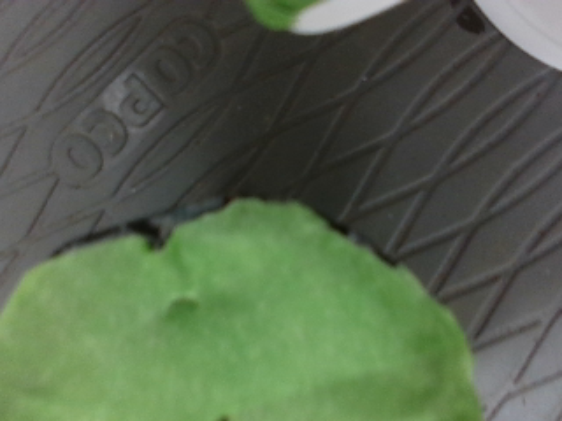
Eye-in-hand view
Let me know the depth of the ribbed grey deck mat @ column 352, row 141. [centimeters]
9.3
What's the range from the camera to the point at column 157, row 204? [centimeters]
9.5
So how far away from us is the point at column 425, row 35 in this picture? [centimeters]
9.1
Note to self: check how much farther the point at column 383, row 37 is from the camera than the point at column 93, row 355. [centimeters]
3.4
